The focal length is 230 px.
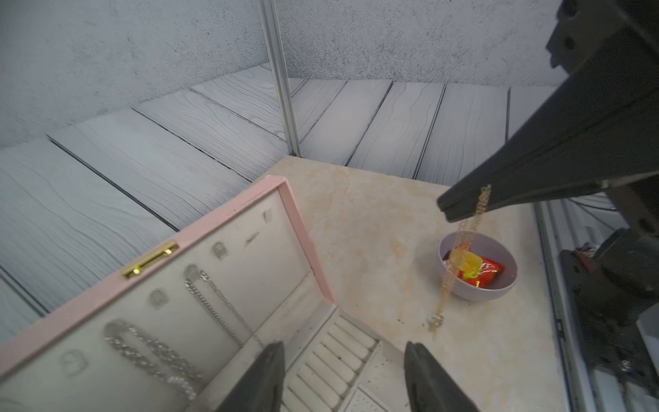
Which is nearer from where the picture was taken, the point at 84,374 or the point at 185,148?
the point at 84,374

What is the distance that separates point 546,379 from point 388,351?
0.208 metres

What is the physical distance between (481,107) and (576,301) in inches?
15.88

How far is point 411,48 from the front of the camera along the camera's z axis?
1.715 feet

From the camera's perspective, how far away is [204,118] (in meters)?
0.509

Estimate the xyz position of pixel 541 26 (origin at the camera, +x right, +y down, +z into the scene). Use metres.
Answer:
(0.370, -0.328, 0.420)

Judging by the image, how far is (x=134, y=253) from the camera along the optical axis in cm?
42.7

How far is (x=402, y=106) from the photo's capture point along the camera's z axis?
597 millimetres

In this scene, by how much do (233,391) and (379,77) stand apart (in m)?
0.658

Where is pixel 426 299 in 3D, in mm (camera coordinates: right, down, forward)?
(143, 123, 373)

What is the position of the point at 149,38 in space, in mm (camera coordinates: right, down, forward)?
(-328, -294, 404)

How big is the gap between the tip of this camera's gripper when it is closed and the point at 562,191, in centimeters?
12.8

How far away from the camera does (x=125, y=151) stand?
0.400m

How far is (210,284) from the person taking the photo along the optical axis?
0.184 meters

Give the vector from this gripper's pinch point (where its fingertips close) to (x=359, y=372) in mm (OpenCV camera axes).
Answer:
(24, 106, 154)

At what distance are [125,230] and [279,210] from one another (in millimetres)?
375

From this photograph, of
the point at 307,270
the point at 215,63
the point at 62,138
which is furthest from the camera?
the point at 215,63

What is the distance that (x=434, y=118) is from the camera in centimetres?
58.2

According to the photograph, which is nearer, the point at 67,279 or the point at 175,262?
the point at 175,262

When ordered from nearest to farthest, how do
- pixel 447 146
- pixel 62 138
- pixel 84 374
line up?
pixel 84 374 → pixel 62 138 → pixel 447 146

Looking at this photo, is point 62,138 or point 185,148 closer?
point 62,138

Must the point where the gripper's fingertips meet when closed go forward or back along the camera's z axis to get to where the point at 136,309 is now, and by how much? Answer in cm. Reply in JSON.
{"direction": "forward", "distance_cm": 5.2}

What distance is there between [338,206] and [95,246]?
1.455ft

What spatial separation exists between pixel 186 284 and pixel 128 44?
0.443 metres

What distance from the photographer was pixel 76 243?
361 mm

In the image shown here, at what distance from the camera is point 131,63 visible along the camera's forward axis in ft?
1.272

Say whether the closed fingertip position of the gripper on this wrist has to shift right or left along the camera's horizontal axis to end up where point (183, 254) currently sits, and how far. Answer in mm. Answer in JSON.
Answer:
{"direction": "left", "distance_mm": 109}
